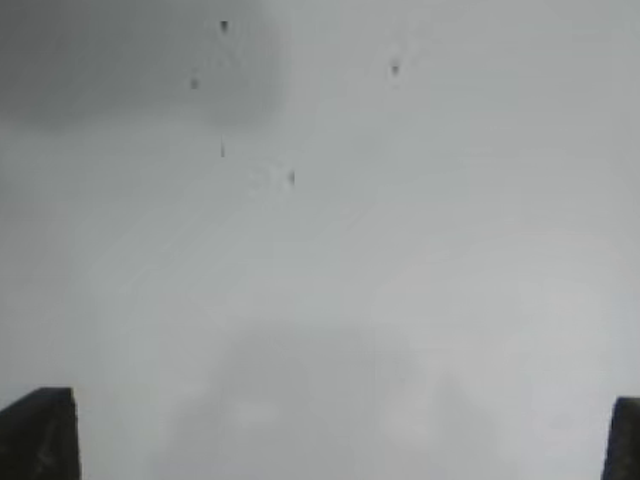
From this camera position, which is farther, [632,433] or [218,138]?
[218,138]

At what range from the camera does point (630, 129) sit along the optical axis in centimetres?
32.1

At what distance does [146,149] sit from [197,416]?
13.1cm

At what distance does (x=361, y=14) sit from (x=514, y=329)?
160 mm

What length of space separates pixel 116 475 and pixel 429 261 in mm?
188

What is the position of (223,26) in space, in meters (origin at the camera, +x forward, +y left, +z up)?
(0.323, 0.042, 0.094)

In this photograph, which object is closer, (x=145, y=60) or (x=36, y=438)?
(x=36, y=438)

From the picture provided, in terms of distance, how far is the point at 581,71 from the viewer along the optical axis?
31.8 cm

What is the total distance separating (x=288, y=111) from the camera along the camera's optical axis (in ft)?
1.075

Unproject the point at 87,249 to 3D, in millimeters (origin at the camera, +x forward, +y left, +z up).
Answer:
(345, 109, -5)

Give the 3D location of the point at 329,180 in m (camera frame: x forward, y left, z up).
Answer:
(0.332, -0.004, 0.027)

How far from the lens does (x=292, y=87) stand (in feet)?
1.068

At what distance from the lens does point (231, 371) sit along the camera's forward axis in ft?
1.154

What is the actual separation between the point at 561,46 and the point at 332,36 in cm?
10.0

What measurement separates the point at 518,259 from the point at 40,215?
0.731 ft

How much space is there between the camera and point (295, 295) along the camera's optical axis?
34.3 cm

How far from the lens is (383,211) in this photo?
333 mm

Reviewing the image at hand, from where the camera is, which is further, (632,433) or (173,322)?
(173,322)

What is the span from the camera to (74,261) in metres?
0.347

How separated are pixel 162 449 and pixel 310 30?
21.3cm

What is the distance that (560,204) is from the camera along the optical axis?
0.328 m
